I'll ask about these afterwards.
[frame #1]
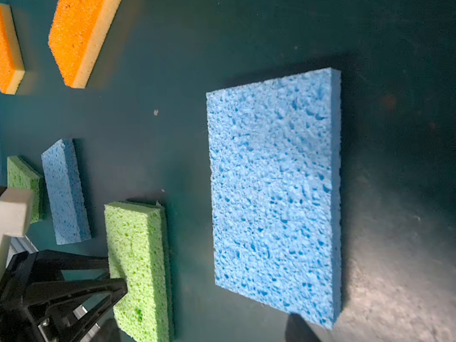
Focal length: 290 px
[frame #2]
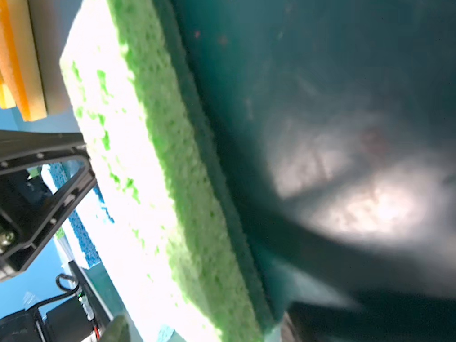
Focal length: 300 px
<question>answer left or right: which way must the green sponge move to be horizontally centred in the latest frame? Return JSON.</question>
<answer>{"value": "right"}</answer>
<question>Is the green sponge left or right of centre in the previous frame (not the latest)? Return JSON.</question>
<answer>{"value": "left"}</answer>
